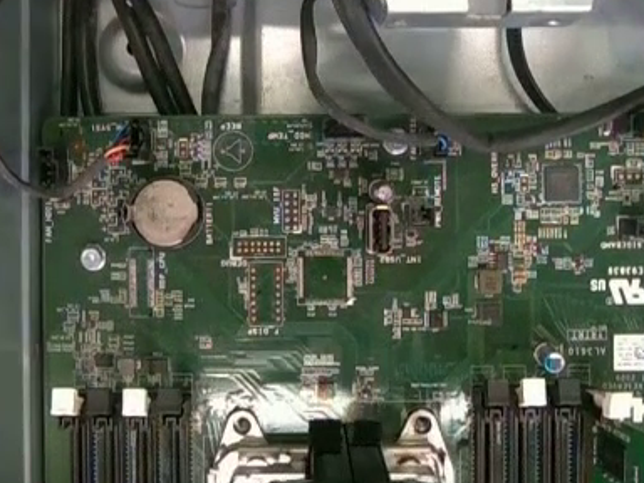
> How far is the surface at (181, 460) located from the surface at (170, 364)? Reply in plain English.
2.9 cm
> I'd like the distance from the camera to the surface at (240, 101). Reply in plain English.
The surface at (240, 101) sits about 21.8 cm away.
> For this image, determine the depth of the surface at (445, 346). Reply in plain English.
21.0 cm or so.
> Find the real distance, not the image one, between the surface at (9, 472) and the surface at (109, 316). Reply in plain English.
Best guess: 5.1 cm.
> How far is the surface at (166, 145) located from the surface at (240, 101)? Reply in plain English.
That's roughly 3.0 cm.
